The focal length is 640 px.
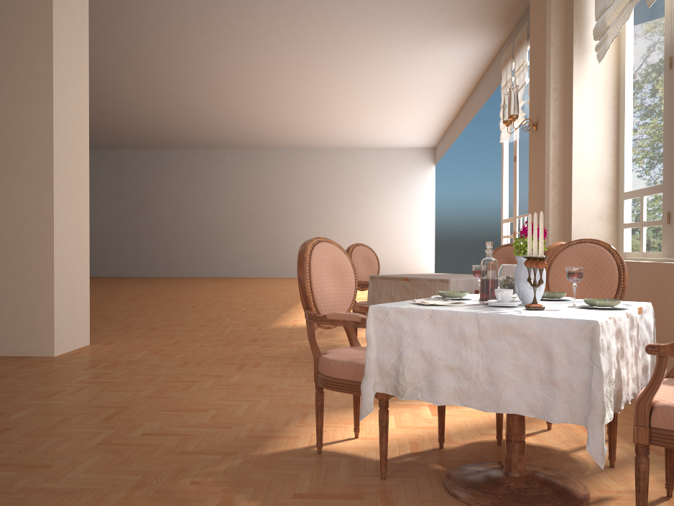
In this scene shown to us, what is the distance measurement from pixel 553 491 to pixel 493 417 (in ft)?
3.66

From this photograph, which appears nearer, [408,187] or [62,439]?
[62,439]

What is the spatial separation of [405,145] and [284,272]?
17.6ft

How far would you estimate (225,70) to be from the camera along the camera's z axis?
36.6ft

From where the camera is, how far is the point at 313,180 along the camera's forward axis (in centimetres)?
1972

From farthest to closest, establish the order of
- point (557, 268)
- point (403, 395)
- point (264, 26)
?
point (264, 26) > point (557, 268) > point (403, 395)

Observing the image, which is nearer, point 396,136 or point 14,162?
point 14,162

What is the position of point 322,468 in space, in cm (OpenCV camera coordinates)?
(-6, 86, 254)

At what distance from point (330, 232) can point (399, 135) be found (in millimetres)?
3914

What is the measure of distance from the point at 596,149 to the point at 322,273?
3155 mm

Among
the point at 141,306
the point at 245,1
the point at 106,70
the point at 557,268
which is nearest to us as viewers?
the point at 557,268

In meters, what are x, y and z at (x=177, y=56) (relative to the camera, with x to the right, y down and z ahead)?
(-2.59, -3.19, 10.37)

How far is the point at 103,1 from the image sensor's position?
809 cm

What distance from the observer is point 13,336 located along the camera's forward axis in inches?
203

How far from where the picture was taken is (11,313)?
5.16m

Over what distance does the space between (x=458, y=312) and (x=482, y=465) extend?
82 centimetres

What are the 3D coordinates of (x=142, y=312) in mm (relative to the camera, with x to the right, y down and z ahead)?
(-2688, 820, 8796)

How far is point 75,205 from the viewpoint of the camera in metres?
5.53

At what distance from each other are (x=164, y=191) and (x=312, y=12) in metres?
12.6

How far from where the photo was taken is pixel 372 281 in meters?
4.85

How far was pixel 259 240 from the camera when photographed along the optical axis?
19817 mm

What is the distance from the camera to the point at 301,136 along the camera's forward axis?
17619 mm

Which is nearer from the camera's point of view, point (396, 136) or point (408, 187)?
point (396, 136)
